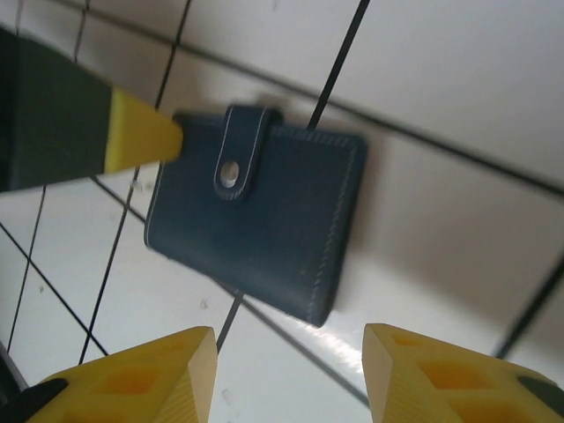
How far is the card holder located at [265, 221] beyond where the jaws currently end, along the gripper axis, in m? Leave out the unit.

0.06

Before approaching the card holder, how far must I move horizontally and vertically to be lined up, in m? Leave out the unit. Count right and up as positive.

-0.01, 0.00

